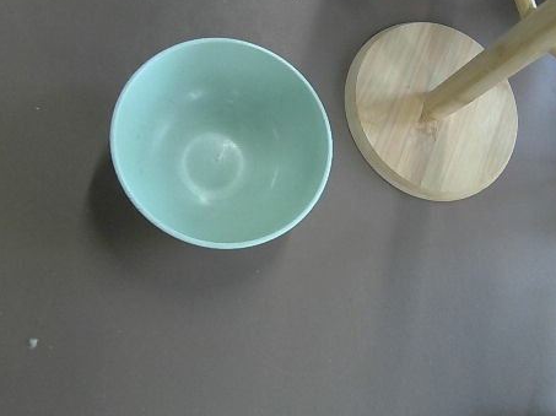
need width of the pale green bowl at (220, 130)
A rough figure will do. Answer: 132mm
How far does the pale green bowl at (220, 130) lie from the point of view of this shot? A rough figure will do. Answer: 390mm
